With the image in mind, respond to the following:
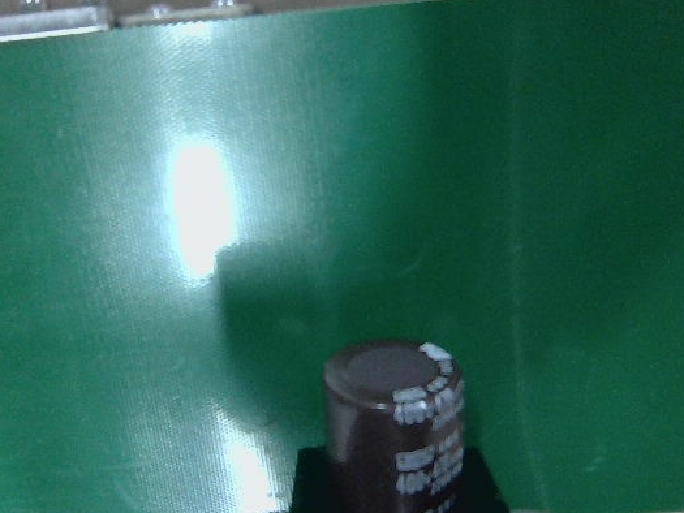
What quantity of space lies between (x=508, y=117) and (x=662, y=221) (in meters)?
0.051

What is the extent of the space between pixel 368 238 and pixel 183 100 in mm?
58

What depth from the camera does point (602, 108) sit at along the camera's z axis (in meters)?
0.152

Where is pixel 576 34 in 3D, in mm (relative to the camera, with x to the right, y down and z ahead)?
(57, -54, 146)

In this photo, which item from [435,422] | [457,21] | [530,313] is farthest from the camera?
[530,313]

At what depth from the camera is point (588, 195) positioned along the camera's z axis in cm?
15.8

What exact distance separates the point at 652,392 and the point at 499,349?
47 mm

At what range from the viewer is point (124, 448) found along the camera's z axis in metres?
0.174

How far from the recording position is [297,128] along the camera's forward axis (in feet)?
0.498

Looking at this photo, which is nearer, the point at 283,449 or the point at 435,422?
the point at 435,422

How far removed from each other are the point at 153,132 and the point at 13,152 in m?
0.036

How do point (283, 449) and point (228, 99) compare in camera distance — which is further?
point (283, 449)

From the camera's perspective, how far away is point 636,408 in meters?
0.174

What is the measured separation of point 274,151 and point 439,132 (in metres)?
0.042

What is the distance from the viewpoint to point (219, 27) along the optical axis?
5.70 inches

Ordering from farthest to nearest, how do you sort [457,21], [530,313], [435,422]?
[530,313] → [457,21] → [435,422]

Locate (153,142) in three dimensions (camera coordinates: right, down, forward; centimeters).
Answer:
(-4.7, -2.9, 15.2)

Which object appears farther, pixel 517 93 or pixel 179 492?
pixel 179 492

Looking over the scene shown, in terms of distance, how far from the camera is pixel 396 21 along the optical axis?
145mm

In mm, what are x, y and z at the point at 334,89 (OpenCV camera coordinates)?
(-2, -41, 149)

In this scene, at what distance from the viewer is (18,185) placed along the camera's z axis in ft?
0.506

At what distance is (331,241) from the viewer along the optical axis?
6.29 inches

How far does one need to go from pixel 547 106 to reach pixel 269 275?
0.084m
